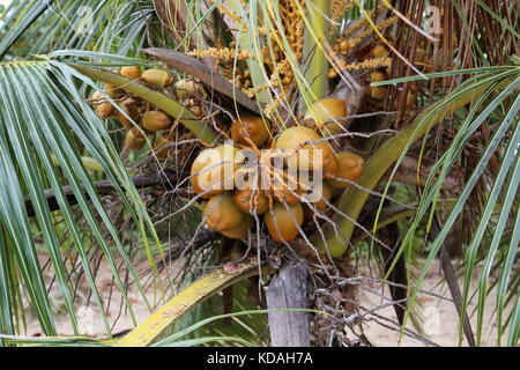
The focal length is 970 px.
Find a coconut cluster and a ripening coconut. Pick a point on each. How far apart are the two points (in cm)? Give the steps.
Coconut cluster: at (272, 178), depth ≈ 312.9 cm
Ripening coconut: at (309, 148), depth ≈ 309.1 cm
Gap across the image ≈ 15.1 cm
Depth gap = 312.9 - 309.1 = 3.8 cm
Straight-line distance = √(gap across the image² + depth gap²) = √(15.1² + 3.8²) = 15.6 cm
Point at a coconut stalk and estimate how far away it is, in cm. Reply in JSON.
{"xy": [385, 163], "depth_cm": 334.7}
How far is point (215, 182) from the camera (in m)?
3.178
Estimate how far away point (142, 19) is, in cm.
441.7
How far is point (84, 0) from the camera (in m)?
4.241
